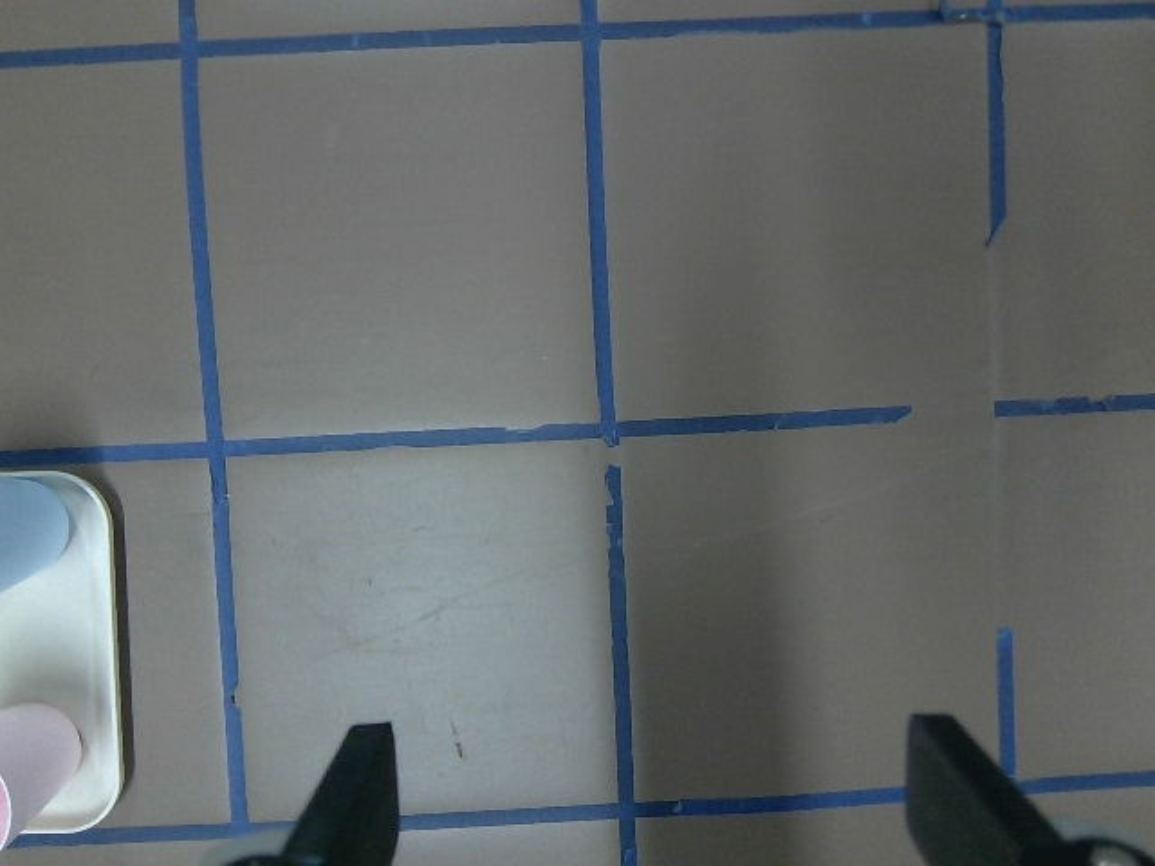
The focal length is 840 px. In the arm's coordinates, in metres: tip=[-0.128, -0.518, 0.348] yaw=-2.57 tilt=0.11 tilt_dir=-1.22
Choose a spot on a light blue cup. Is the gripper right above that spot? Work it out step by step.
Light blue cup: pixel (33, 515)
Where the gripper would land: (594, 527)
Gap right in the image: about -0.316 m
Gap up in the image: about 0.018 m
Image right, in the arm's axes = (cos(yaw), sin(yaw)) = (cos(-2.57), sin(-2.57)) = (-0.841, -0.541)
Image up, in the arm's axes = (-sin(yaw), cos(yaw)) = (0.541, -0.841)
Move = gap right * image right + gap up * image up = -0.316 * (-0.841, -0.541) + 0.018 * (0.541, -0.841) = (0.275, 0.156) m
Goal = tip + move = (-0.128, -0.518) + (0.275, 0.156) = (0.147, -0.362) m
Length of the move = sqrt(0.275^2 + 0.156^2) = 0.316 m
Lined up (within 0.02 m)? 0.316 >= 0.02, so no
